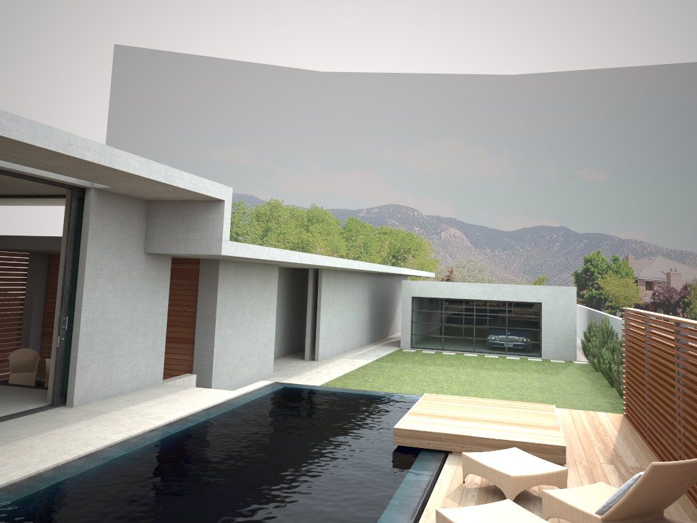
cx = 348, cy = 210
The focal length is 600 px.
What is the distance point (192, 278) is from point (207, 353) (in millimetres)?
1703

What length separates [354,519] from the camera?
5.13 meters

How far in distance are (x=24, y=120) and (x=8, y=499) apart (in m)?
3.54

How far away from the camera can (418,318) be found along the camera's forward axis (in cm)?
2480

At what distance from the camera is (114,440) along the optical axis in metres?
7.22

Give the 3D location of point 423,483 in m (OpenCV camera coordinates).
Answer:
(0.77, 2.77, 6.14)

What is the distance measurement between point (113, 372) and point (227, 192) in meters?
3.43

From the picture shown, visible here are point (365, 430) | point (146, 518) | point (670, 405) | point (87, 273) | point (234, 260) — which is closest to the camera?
point (146, 518)

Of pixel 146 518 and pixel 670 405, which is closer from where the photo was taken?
pixel 146 518

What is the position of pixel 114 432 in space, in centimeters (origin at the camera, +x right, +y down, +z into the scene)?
(-294, 278, 755)

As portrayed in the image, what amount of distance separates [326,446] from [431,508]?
217 centimetres

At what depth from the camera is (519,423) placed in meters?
7.89

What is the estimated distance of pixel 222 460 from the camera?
663cm

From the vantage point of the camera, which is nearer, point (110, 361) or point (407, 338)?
point (110, 361)

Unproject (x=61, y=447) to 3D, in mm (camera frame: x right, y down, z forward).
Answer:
(-3261, 2690, 6838)

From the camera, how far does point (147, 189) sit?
30.2 ft

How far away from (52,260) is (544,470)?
1282 cm

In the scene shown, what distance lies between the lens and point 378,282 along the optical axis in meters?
27.5

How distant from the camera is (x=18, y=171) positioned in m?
7.92

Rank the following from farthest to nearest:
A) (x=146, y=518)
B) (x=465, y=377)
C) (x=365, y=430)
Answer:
(x=465, y=377), (x=365, y=430), (x=146, y=518)

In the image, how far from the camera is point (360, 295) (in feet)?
80.0

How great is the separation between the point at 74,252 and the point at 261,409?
372cm
